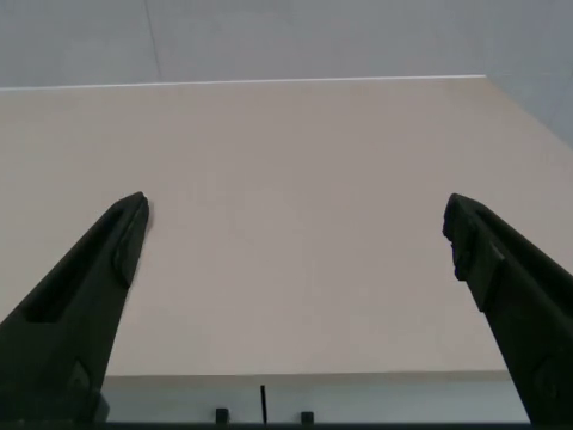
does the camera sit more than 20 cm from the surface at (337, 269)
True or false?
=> True
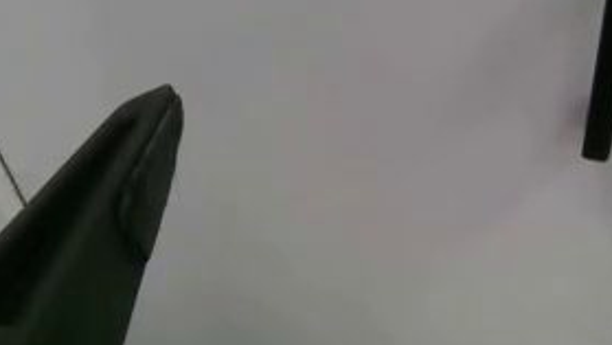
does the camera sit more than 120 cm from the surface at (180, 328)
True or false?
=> False
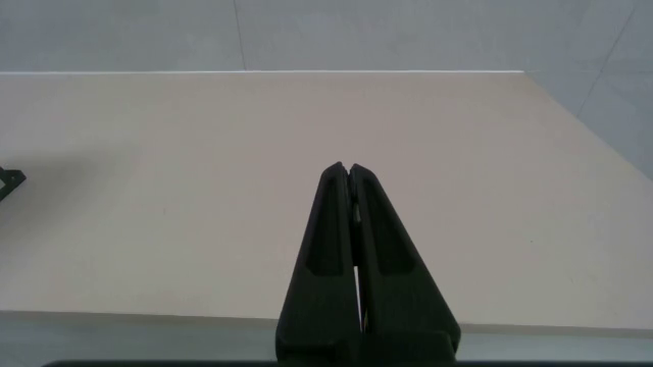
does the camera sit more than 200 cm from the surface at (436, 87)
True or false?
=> False
